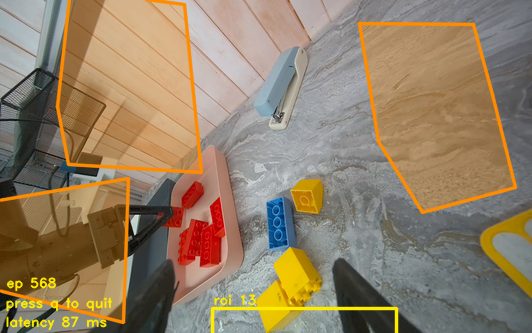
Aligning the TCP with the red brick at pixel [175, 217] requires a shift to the left.
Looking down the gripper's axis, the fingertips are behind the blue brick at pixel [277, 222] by 138 millimeters.
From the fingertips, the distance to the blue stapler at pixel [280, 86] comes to 300 millimeters.
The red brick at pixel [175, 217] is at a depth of 324 millimeters.
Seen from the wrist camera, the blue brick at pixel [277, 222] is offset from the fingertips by 38 millimeters to the right.
